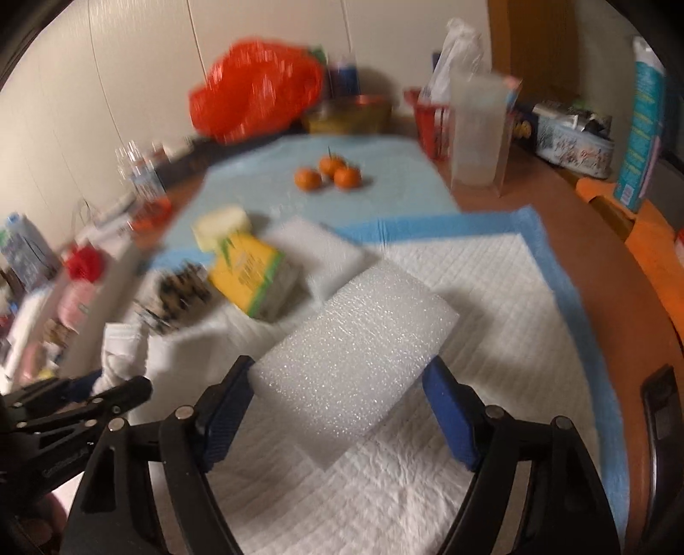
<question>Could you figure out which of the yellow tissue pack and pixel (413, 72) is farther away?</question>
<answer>Pixel (413, 72) sits farther back.</answer>
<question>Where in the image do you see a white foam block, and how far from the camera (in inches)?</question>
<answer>(354, 354), 4.3 inches</answer>
